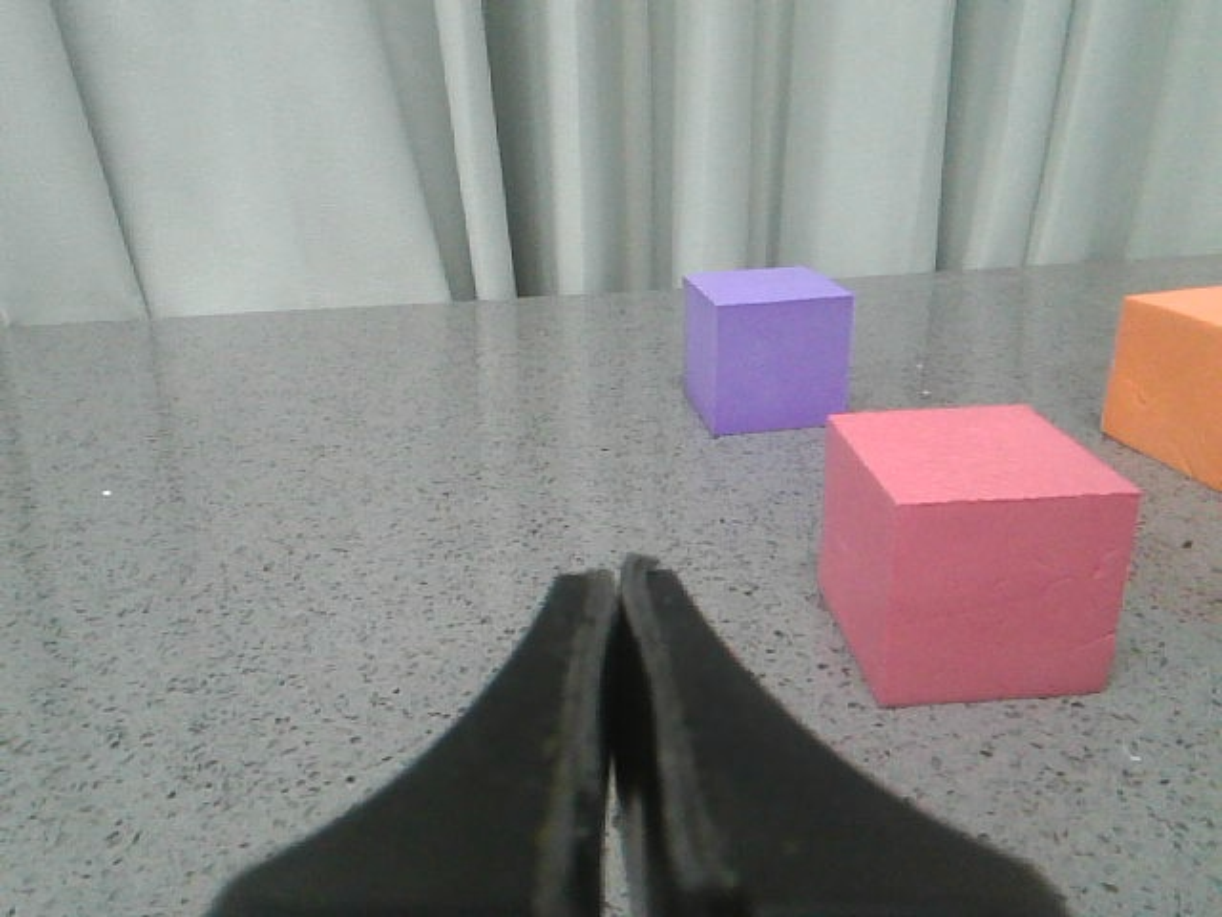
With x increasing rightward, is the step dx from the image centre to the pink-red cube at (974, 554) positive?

Yes

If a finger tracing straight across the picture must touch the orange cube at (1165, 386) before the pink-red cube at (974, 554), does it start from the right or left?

Right

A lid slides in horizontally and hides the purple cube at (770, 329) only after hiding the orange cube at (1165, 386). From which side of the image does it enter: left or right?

Right

